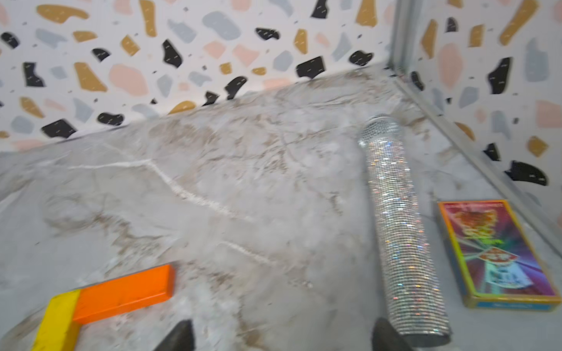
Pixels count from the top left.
nearest to cam (the point at <54, 298>|the colourful card box @ <495, 254>): the colourful card box @ <495, 254>
farther from camera (the glittery silver microphone @ <399, 229> vs the point at <372, 68>): the point at <372, 68>
the point at <315, 244> z-depth: 260 mm
